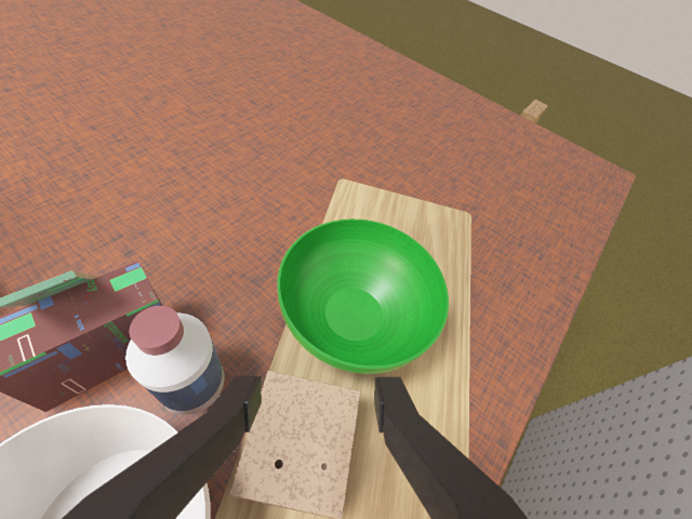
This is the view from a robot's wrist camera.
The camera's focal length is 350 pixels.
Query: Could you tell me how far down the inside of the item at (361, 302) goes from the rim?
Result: Roughly 63 mm.
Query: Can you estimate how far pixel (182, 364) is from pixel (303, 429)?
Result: Roughly 107 mm.
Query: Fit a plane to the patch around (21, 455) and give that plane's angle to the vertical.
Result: Roughly 5 degrees.
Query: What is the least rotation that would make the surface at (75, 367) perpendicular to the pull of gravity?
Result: Roughly 90 degrees.
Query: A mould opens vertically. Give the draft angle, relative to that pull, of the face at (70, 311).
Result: Roughly 90 degrees.
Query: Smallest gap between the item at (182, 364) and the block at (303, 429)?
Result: Roughly 40 mm.
